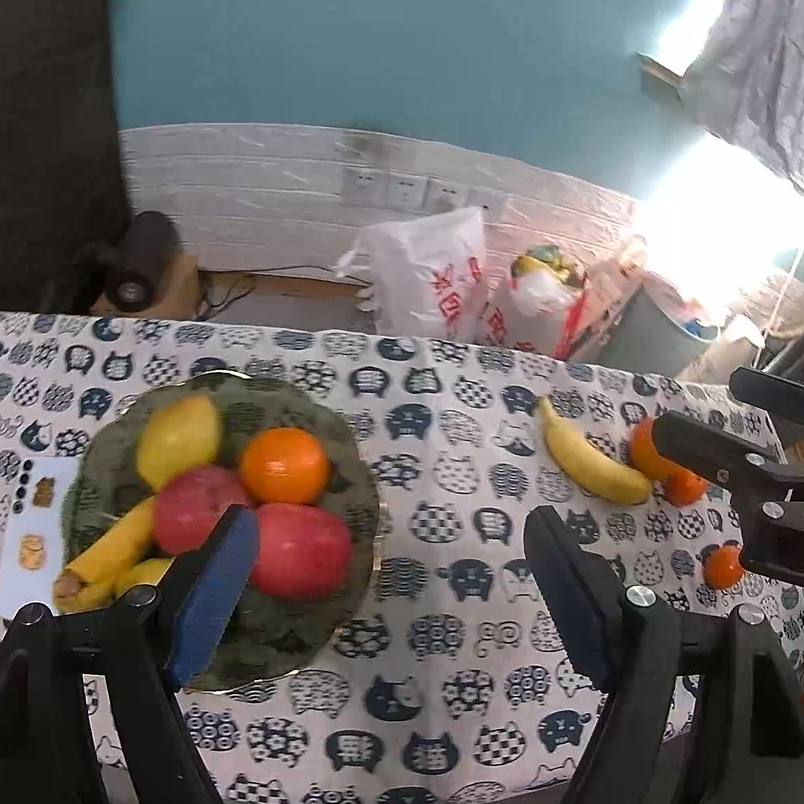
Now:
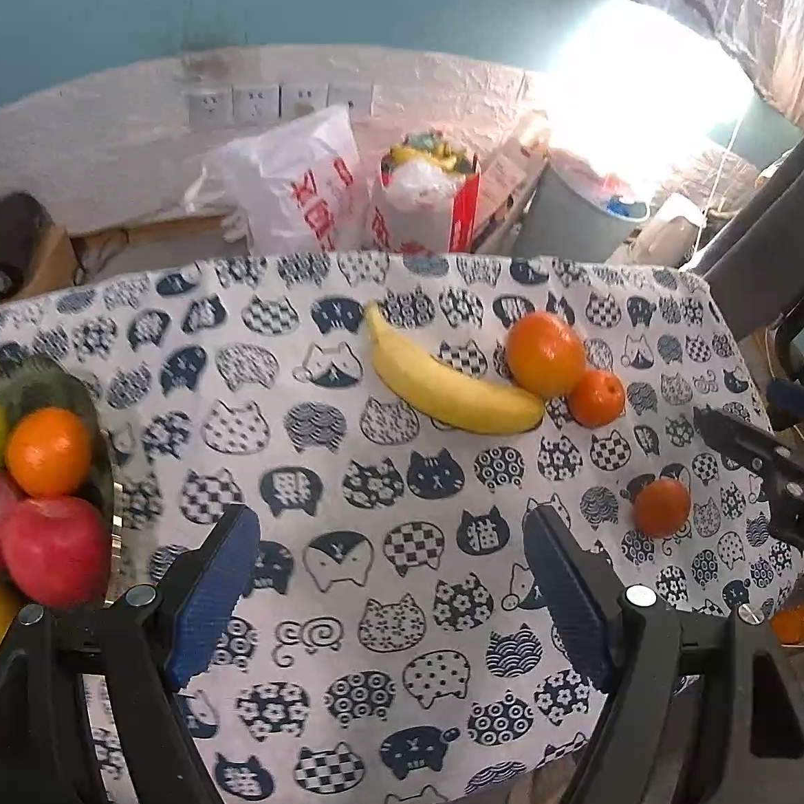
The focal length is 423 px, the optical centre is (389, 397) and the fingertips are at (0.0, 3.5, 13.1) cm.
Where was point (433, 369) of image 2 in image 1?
[590, 452]
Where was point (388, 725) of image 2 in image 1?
[544, 709]
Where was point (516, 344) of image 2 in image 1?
[636, 439]
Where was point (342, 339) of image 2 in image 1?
[523, 419]
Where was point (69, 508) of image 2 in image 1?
[323, 517]
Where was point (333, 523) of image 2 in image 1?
[519, 552]
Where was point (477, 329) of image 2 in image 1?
[610, 425]
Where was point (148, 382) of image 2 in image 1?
[371, 426]
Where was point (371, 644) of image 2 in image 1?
[537, 644]
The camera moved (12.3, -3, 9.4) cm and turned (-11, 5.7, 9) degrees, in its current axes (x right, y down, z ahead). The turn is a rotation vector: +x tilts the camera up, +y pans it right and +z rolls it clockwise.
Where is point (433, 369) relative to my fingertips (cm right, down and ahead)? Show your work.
In image 1: (590, 452)
Lens distortion: too large to triangulate
Depth by eye: about 29.0 cm
Right of the camera = (x - centre x) * depth / focal length = (433 - 389) * 29.0 / 423 = 3.0 cm
Down from the camera = (y - centre y) * depth / focal length = (369 - 397) * 29.0 / 423 = -1.9 cm
From the fingertips = (right, down, depth) - fingertips = (3.0, -1.9, 29.0) - (0.0, 3.5, 13.1) = (3.0, -5.4, 15.9) cm
If I closed now, would that point be between the fingertips? no
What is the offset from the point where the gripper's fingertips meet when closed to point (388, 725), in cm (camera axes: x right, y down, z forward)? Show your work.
In image 1: (544, 709)
Lens distortion: noticeable, but triangulation still works here
Corrected for the turn = (544, 709) rotated by (11, -5.7, -9) degrees = (519, 570)
Shift in y = 570 - 725 = -155 px
Pixels from centre = 570 - 397 = 173 px
Depth = (focal length * move down - pixels from centre * move ahead) / shift = (423 * (-3) - 173 * 9.4) / (-155) = (-1269 - 1626.2) / (-155) = -2895.2 / (-155) = 18.7 cm
Right of the camera: about 0.0 cm
Down from the camera: about 18.6 cm
From the fingertips = (right, down, depth) - fingertips = (0.0, 18.6, 18.7) - (0.0, 3.5, 13.1) = (0.0, 15.1, 5.6) cm
If I closed now, would that point be between the fingertips? no
